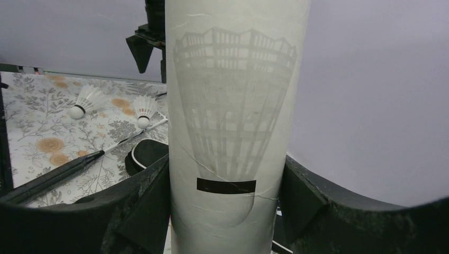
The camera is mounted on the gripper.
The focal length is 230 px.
Input: Would getting the white shuttlecock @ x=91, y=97 to the white cardboard tube involve moving it closer to the camera or farther from the camera?
Output: closer
Input: If the camera stays put, does the white shuttlecock need to go right or left to end up horizontally centred?
Output: right
Input: The white shuttlecock is the destination. Which way should the white cardboard tube be pushed: left or right?
Output: left
